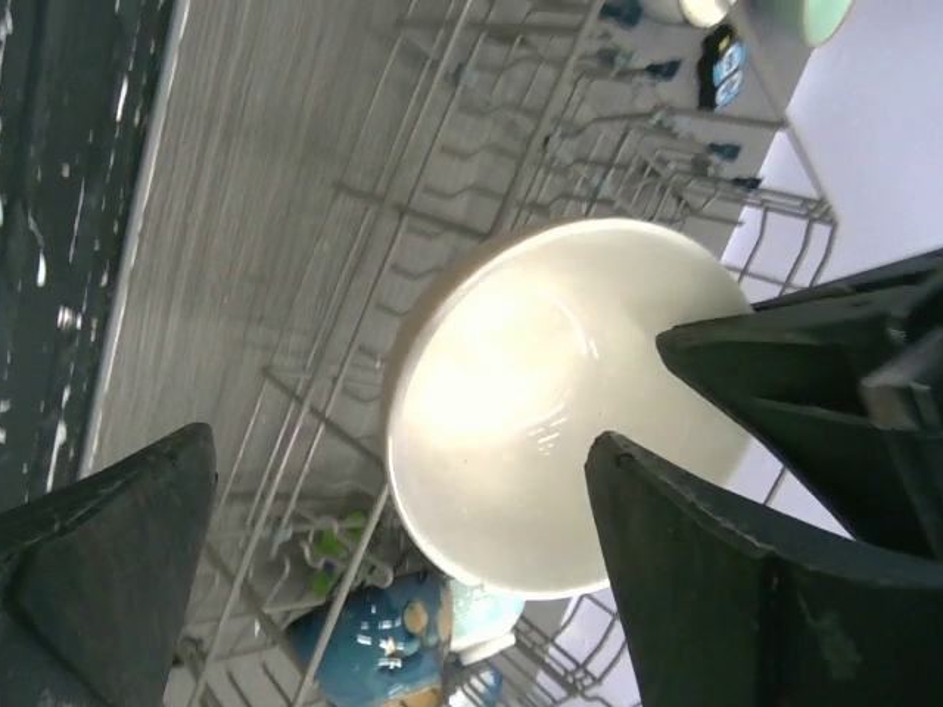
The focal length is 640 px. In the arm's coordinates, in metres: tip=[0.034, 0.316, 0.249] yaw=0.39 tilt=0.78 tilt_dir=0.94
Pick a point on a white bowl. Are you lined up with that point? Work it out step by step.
White bowl: at (526, 368)
Going straight down, the gripper lands at: (87, 221)
Offset right in the image: about 0.080 m
Offset up in the image: about -0.021 m
Image right, in the arm's axes = (cos(yaw), sin(yaw)) = (cos(0.39), sin(0.39)) = (0.925, 0.380)
Image up, in the arm's axes = (-sin(yaw), cos(yaw)) = (-0.380, 0.925)
Move = offset right * image right + offset up * image up = 0.080 * (0.925, 0.380) + (-0.021) * (-0.380, 0.925) = (0.082, 0.011) m
Goal = tip + move = (0.034, 0.316) + (0.082, 0.011) = (0.116, 0.327) m
Distance to move = sqrt(0.082^2 + 0.011^2) = 0.083 m
Lined up (within 0.02 m)? 0.083 >= 0.02, so no
